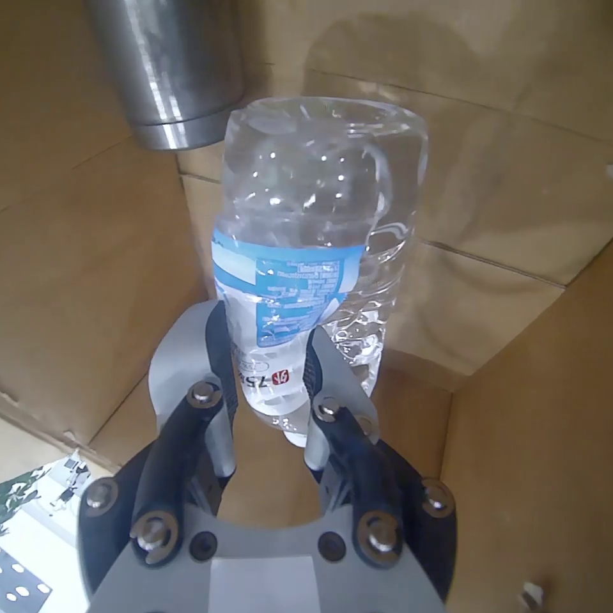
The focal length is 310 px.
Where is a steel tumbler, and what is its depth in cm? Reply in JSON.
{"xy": [174, 65], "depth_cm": 10.3}
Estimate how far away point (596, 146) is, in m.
0.10
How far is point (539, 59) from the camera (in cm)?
9.0
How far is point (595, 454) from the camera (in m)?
0.09
